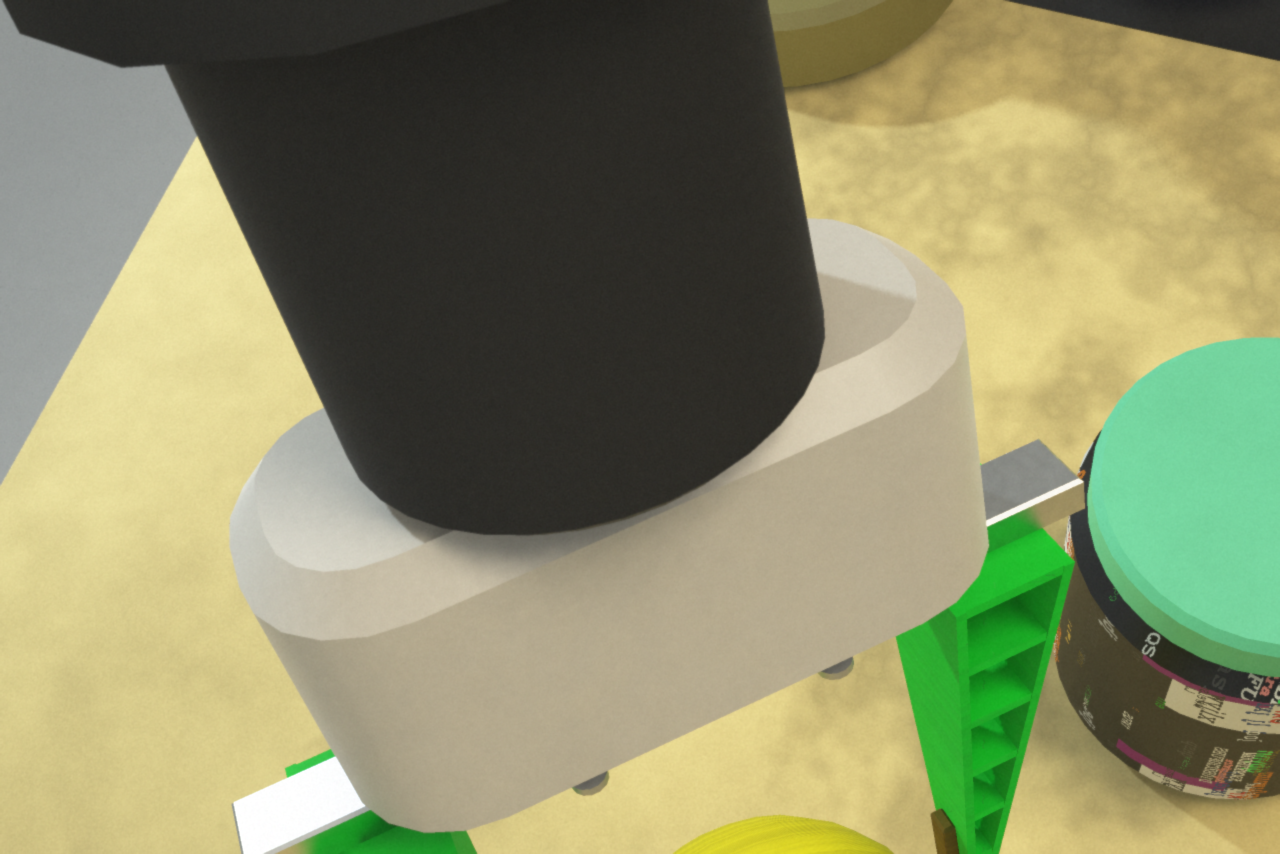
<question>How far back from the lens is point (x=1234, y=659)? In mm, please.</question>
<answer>306</answer>
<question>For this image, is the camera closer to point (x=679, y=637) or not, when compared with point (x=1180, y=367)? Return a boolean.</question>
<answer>true</answer>
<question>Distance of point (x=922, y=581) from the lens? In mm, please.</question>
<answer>179</answer>
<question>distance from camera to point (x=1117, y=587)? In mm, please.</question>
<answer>322</answer>
